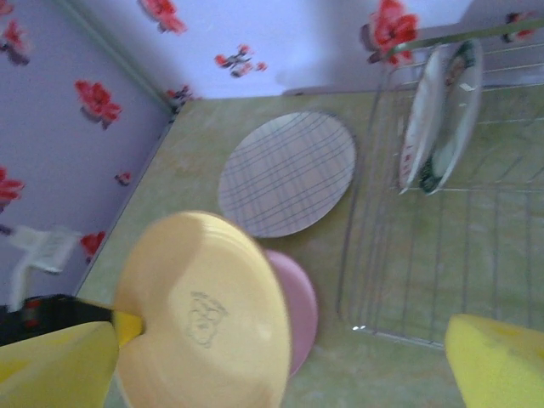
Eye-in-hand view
distance from camera to the dish rack at pixel (425, 255)? -> ~42.9 cm.
How far would I have to move to get from the dish rack at pixel (425, 255) to the spot at (110, 261) in a straight line? -> ~60.7 cm.
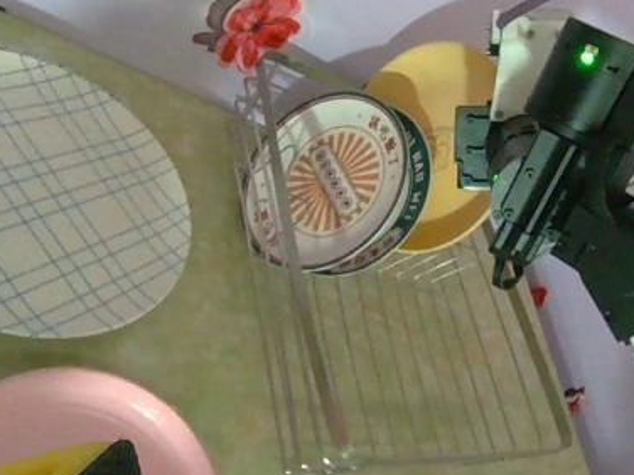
distance from camera to the sunburst-centred plate at pixel (334, 179)? -> ~61.9 cm.
How far would I have to move to get from the orange-yellow plate at pixel (434, 103) to the sunburst-centred plate at pixel (334, 179) in a straight line? -> ~11.9 cm.
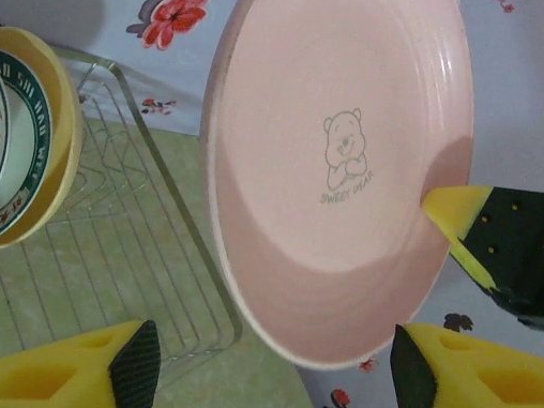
distance from camera to the pink plate at pixel (341, 142)? -> ~20.8 cm.
How far would I have to move to get from the spot at (345, 389) to the pink plate at pixel (341, 142) in a straight line? -> ~63.5 cm.
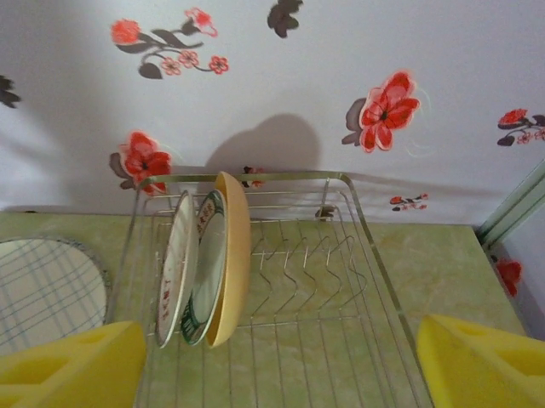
distance from camera to the spot at (483, 134)? -> ~45.1 cm.
How far would I have to move to get from the orange-yellow plate at pixel (232, 255) to the spot at (344, 321) in a straight line? -> ~24.8 cm.
